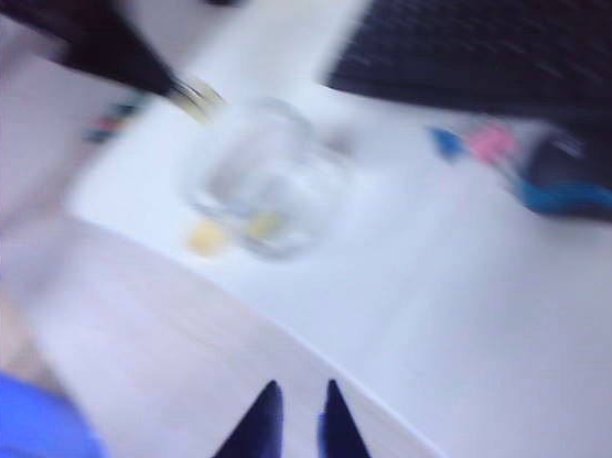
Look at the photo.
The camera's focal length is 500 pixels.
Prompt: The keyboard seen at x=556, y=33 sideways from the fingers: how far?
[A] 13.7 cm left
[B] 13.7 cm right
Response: B

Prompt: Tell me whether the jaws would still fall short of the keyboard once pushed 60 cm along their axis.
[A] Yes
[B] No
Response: B

